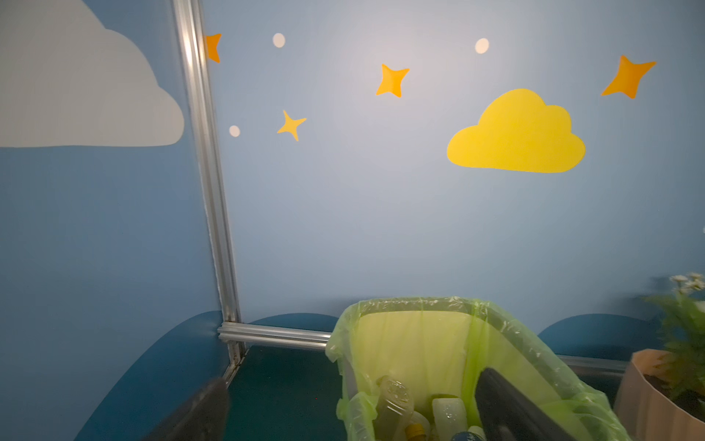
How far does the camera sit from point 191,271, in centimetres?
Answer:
50.8 cm
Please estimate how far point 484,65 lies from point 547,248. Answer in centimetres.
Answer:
36.4 cm
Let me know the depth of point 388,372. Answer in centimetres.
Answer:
40.5 cm
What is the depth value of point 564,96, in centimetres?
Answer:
42.0 cm
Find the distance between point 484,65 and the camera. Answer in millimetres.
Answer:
412 mm
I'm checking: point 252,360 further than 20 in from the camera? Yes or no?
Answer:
yes
